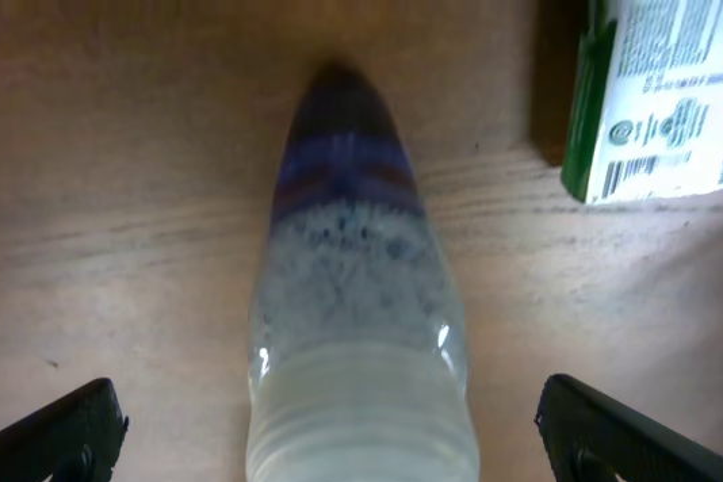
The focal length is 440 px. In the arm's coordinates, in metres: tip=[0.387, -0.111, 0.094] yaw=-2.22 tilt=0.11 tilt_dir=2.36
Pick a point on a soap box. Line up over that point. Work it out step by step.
Soap box: pixel (666, 94)
Spot straight below the gripper: (337, 192)
Offset right in the picture ≈ 0.102 m
Offset up in the picture ≈ 0.048 m
Picture right, in the arm's axes = (cos(yaw), sin(yaw)) = (cos(-2.22), sin(-2.22)) = (-0.605, -0.797)
Picture up, in the arm's axes = (-sin(yaw), cos(yaw)) = (0.797, -0.605)
Move = offset right × picture right + offset up × picture up = 0.102 × (-0.605, -0.797) + 0.048 × (0.797, -0.605) = (-0.023, -0.110) m
Goal = tip + move = (0.387, -0.111) + (-0.023, -0.110) = (0.364, -0.221) m
Distance to move = √((-0.023)² + (-0.110)²) = 0.112 m
Already lined up (within 0.02 m)? 0.112 ≥ 0.02, so no
